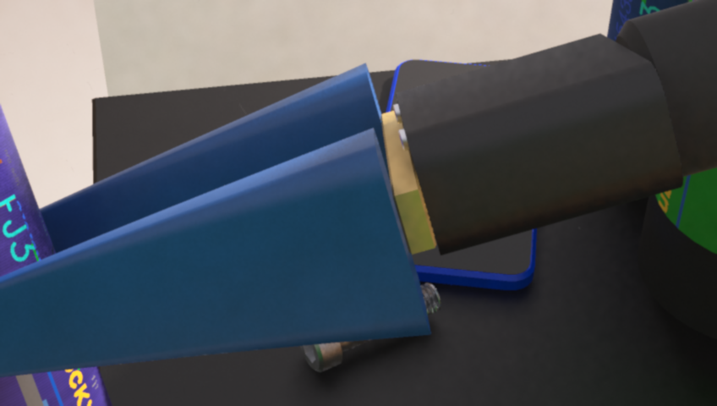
Find the distance between the point at (x=200, y=187) and the point at (x=586, y=128). [inches] Tell me briefly.

4.7 inches

Between the point at (x=648, y=345) and the point at (x=623, y=29), which is further from where the shot was taken? Tell me briefly.

Farther: the point at (x=648, y=345)

camera to the point at (x=200, y=187) distance pls
[inches] Tell me briefly.

About 13.4 inches.

Which is more close to camera, the point at (x=178, y=256) or the point at (x=443, y=268)? Tell me briefly.

Looks like the point at (x=178, y=256).

Tell me the distance between the point at (x=443, y=268) and the point at (x=178, y=256). [inches] Answer in a sentence.

The distance is about 9.5 inches.

